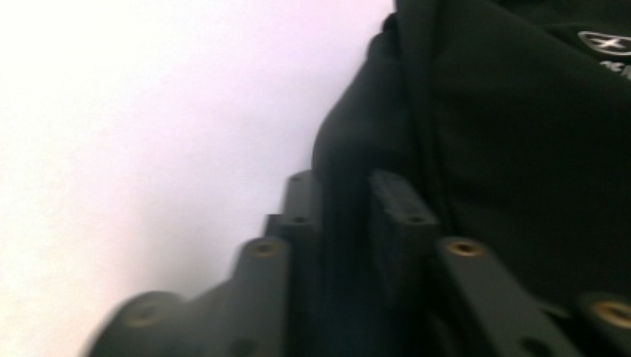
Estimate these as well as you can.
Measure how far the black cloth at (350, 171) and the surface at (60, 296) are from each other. About 9.8 cm
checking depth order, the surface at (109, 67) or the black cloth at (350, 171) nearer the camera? The black cloth at (350, 171)
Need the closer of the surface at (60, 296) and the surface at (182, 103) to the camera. The surface at (60, 296)
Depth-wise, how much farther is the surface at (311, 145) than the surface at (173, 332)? About 6.6 cm
